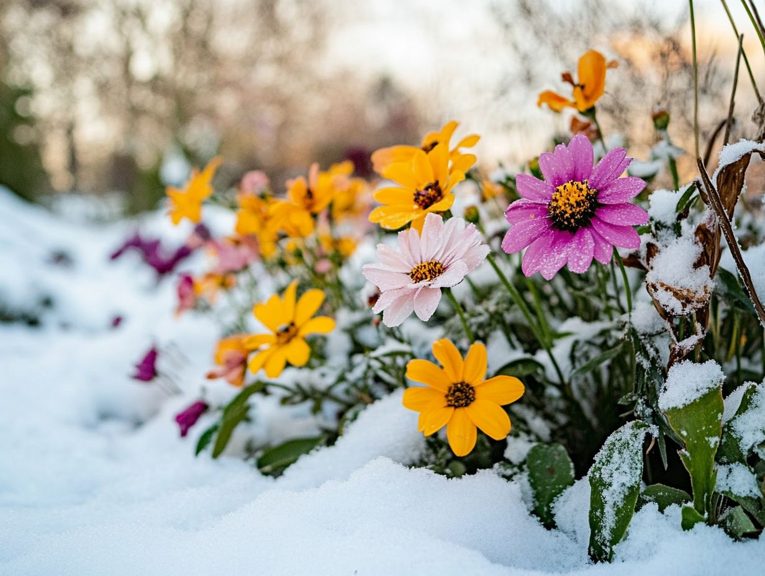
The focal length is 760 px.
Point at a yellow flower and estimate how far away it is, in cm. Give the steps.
Position in the image: (461, 396)
Edges: (407, 364), (510, 427)
Span in the image = sqrt((510 - 407)^2 + (427 - 364)^2) = 121 px
Real span: about 5.5 cm
Distance = focal length * real span / span in the image = 760 * 5.5 / 121 = 34.5 cm
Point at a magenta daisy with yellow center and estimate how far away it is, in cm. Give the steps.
Position in the image: (574, 210)
Edges: (508, 252), (630, 161)
Span in the image = sqrt((630 - 508)^2 + (252 - 161)^2) = 152 px
Real span: about 6.4 cm
Distance = focal length * real span / span in the image = 760 * 6.4 / 152 = 32.0 cm
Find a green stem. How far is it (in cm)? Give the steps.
Position in the image: (527, 316)
Edges: (488, 254), (568, 388)
Span in the image = sqrt((568 - 488)^2 + (388 - 254)^2) = 156 px
Real span: about 7.5 cm
Distance = focal length * real span / span in the image = 760 * 7.5 / 156 = 36.5 cm
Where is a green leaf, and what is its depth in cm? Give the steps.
Position in the image: (615, 487)
Edges: (598, 560), (632, 421)
Span in the image = sqrt((632 - 598)^2 + (560 - 421)^2) = 143 px
Real span: about 6.1 cm
Distance = focal length * real span / span in the image = 760 * 6.1 / 143 = 32.4 cm
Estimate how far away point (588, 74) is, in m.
0.374
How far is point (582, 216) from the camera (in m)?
0.317
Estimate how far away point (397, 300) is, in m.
0.330
